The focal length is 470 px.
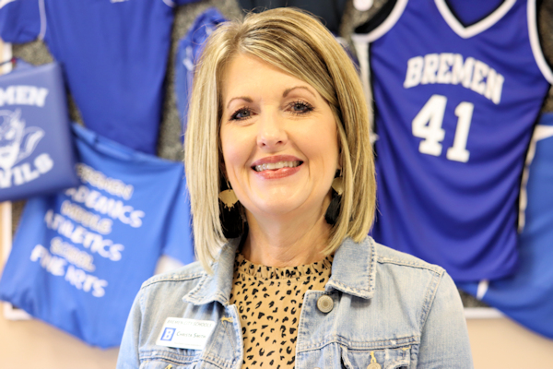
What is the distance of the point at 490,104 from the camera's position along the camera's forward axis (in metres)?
2.13

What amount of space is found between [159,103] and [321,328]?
1.75m

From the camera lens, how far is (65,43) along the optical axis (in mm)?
2492

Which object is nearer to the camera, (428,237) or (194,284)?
(194,284)

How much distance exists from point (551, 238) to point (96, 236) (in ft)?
7.26

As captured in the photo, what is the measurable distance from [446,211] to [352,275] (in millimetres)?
1281

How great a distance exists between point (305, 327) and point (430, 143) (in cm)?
143

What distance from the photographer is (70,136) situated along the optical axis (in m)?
2.49

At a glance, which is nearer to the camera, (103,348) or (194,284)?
(194,284)

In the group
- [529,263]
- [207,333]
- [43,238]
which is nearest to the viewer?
[207,333]

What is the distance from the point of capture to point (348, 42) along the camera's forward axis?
225 cm

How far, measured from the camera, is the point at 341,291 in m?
1.02

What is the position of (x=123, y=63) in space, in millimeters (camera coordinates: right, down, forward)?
(-784, -623, 2408)

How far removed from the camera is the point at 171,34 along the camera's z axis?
243 cm

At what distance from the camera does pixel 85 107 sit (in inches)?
98.4

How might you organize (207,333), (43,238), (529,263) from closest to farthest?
1. (207,333)
2. (529,263)
3. (43,238)

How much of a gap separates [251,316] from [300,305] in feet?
0.38

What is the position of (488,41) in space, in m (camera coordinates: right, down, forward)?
(0.95, -0.65, 2.11)

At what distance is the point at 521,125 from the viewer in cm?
210

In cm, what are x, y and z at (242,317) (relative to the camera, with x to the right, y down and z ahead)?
(-8, 30, 105)

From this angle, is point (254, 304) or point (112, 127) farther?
point (112, 127)

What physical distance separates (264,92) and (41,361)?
2291 mm

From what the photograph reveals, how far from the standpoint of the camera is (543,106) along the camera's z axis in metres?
2.14
